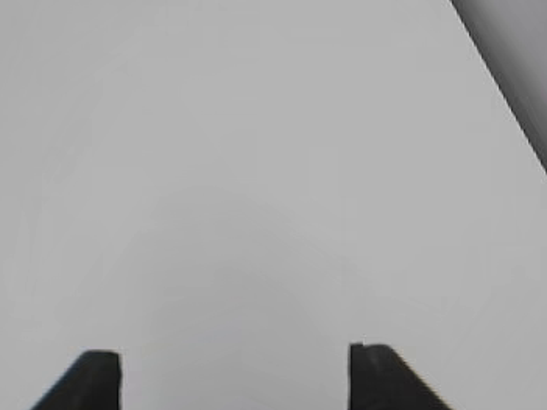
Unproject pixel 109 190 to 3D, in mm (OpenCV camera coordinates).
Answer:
(-95, -8, 442)

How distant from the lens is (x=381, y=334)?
0.393 m

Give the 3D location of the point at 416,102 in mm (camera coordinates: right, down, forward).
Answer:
(93, -67, 508)

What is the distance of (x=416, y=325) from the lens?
0.398m

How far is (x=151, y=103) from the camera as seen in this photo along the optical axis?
1.607 ft

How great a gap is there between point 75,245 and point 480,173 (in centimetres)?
24.4

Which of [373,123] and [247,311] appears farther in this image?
[373,123]

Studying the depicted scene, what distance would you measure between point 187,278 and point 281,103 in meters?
0.148

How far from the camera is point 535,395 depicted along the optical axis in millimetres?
377

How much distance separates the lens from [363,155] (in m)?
0.474

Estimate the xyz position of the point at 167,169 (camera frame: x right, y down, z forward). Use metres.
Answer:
(-0.063, -0.021, 0.455)

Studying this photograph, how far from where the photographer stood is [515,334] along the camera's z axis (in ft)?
1.309

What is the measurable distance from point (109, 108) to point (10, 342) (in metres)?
0.171

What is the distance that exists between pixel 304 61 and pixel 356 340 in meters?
0.217

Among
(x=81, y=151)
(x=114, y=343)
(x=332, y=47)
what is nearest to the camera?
(x=114, y=343)

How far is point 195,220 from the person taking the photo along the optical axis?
43.2cm

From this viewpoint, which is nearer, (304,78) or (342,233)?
(342,233)

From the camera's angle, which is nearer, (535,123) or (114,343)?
(114,343)

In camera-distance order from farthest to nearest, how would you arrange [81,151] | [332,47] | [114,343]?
[332,47] > [81,151] > [114,343]

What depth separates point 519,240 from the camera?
43.9 centimetres

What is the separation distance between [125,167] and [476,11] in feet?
0.993

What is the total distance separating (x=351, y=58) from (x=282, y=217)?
150 millimetres

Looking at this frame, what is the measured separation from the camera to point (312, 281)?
411 mm
